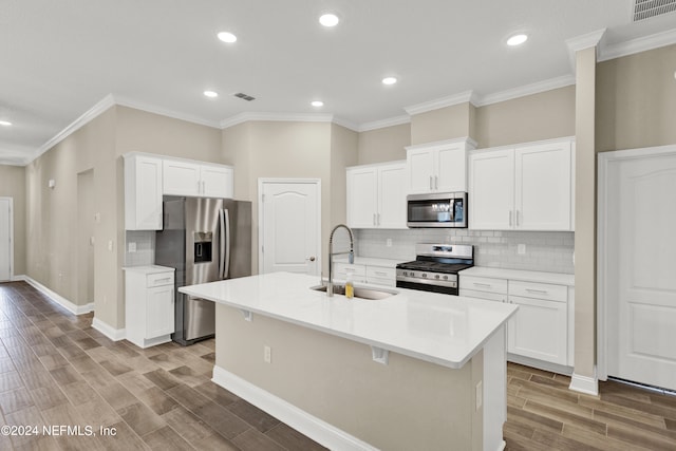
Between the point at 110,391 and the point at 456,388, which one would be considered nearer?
the point at 456,388

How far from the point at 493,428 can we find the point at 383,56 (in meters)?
3.05

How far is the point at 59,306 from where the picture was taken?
19.5ft

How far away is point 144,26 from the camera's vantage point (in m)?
2.74

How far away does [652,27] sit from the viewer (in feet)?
9.13

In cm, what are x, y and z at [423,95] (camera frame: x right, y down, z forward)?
(101, -155, 418)

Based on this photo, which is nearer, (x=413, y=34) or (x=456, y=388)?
(x=456, y=388)

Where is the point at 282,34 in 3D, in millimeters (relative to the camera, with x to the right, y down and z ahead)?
(-452, -1560, 2865)

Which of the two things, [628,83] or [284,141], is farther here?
[284,141]

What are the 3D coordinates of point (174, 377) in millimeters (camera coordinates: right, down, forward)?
(-1507, 1405, 3244)

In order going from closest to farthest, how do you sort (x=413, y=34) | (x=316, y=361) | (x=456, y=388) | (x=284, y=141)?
(x=456, y=388), (x=316, y=361), (x=413, y=34), (x=284, y=141)

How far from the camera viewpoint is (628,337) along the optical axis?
3.07 metres

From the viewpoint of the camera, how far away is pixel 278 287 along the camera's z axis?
9.48ft

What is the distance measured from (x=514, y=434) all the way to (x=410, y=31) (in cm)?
306

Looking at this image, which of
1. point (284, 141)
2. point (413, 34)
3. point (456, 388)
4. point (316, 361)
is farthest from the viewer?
point (284, 141)

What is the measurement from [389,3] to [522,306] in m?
2.90

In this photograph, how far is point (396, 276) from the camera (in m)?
4.30

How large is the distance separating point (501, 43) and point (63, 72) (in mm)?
4180

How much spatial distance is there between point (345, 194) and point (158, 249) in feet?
8.73

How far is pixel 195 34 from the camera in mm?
2854

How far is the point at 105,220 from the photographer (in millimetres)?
4520

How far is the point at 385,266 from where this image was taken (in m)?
4.50

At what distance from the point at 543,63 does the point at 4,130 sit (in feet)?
25.5
